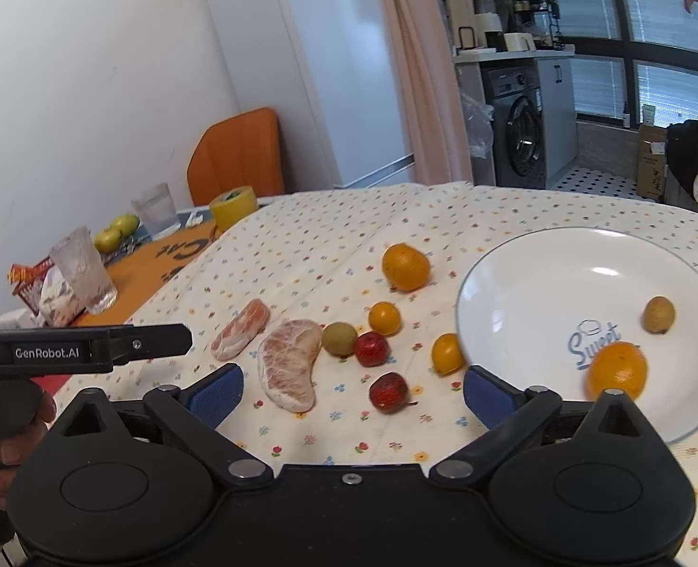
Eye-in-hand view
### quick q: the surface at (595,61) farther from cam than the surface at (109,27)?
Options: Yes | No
Yes

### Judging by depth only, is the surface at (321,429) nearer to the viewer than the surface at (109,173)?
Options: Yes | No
Yes

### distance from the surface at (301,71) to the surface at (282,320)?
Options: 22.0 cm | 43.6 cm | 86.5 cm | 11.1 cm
86.5 cm

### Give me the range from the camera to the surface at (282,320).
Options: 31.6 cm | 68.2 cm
31.6 cm

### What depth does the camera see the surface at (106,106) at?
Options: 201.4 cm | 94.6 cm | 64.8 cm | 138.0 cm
94.6 cm

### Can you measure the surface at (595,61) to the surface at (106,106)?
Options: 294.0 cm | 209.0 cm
294.0 cm

